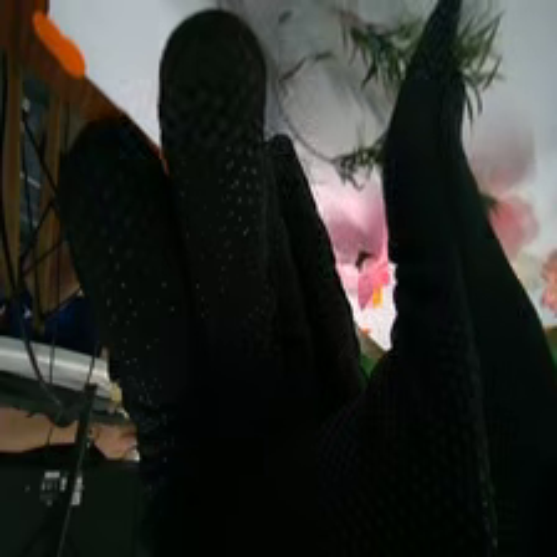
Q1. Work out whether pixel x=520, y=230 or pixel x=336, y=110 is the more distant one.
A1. Pixel x=520, y=230

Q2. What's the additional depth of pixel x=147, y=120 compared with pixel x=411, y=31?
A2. 3.9 centimeters

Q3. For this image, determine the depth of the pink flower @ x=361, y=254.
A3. 21.8 centimeters

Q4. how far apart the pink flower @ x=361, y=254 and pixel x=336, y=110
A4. 8.9 centimeters

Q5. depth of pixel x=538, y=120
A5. 14.2 centimeters

